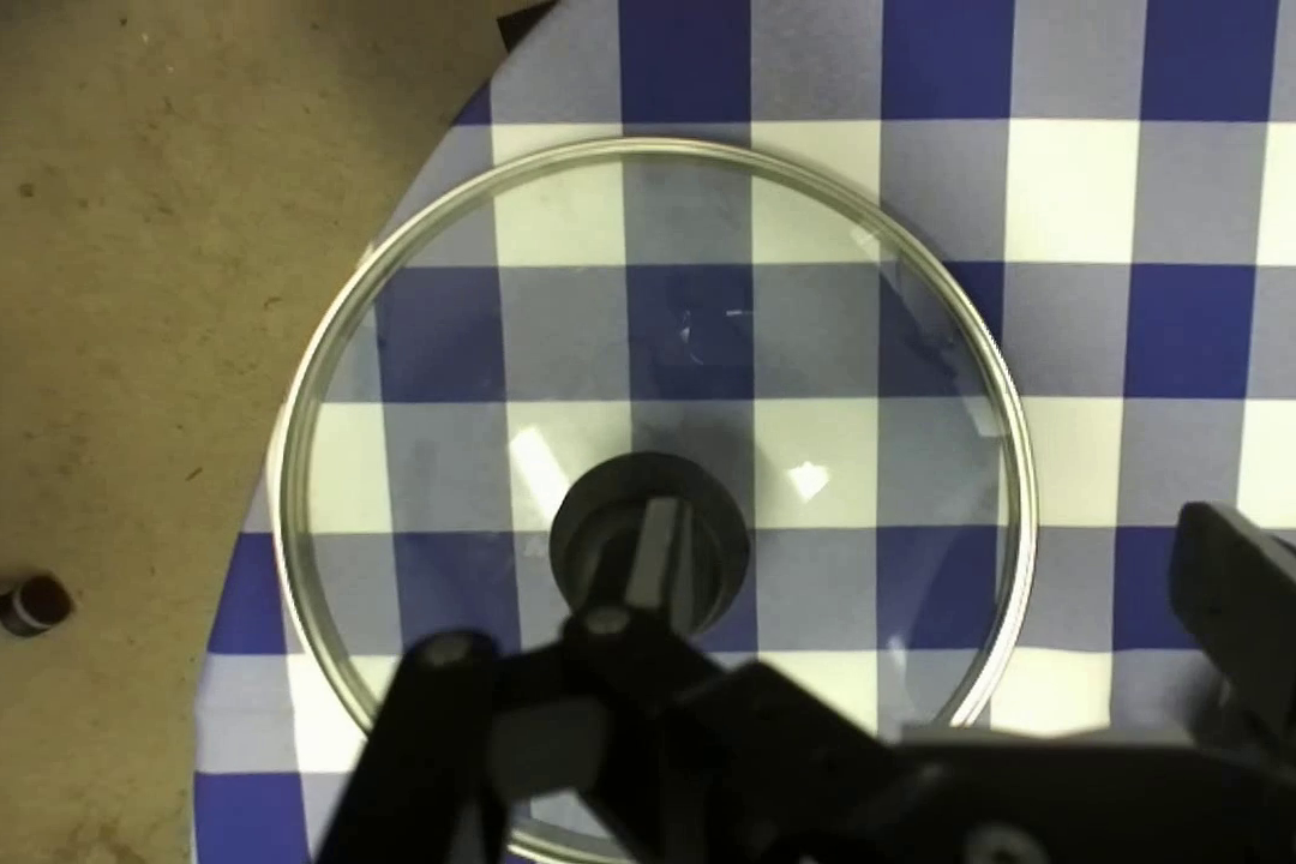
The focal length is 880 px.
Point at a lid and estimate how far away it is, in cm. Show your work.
Pixel: (809, 324)
Endpoints: (284, 430), (1026, 440)
Apparent span = √((1026 − 284)² + (440 − 430)²) = 742 px
Real span ≈ 24.0 cm
Depth = focal length × real span ÷ apparent span = 880 × 24.0 ÷ 742 = 28.5 cm
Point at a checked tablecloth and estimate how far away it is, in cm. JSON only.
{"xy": [1192, 336], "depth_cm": 28.6}
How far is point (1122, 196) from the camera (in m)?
0.279
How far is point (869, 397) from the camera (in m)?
0.288
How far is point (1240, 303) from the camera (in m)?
0.284
